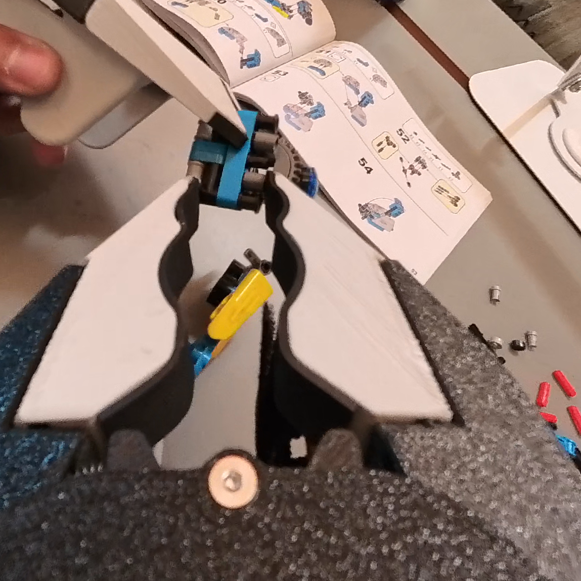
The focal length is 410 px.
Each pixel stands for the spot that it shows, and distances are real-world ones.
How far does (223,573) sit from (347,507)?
0.02 m

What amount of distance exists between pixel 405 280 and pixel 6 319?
0.17m

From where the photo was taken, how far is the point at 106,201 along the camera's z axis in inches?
8.16

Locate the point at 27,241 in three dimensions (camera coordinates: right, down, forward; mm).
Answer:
(-130, -24, 185)

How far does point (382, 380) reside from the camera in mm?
74

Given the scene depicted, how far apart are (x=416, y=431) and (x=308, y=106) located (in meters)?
0.25

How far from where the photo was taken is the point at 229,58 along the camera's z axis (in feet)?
0.83

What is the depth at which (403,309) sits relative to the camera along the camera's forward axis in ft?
0.29

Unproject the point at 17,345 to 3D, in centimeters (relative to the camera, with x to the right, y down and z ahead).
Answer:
(-5.0, 1.0, 7.1)

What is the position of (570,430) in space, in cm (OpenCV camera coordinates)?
(16.5, 7.9, 28.8)

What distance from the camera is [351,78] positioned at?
0.30 m

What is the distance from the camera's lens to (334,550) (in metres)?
0.05

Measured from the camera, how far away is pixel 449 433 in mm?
69

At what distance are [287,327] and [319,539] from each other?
35 millimetres

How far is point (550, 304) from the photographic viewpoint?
1.054ft

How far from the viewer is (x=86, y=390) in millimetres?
67

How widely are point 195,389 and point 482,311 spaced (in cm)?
19.6
